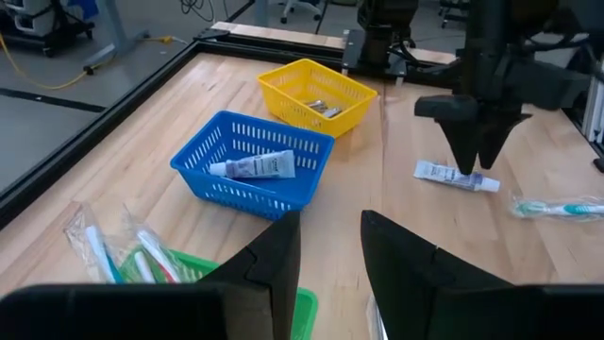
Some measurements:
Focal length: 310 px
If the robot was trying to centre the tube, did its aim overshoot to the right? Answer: no
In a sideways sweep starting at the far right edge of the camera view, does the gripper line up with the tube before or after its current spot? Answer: before
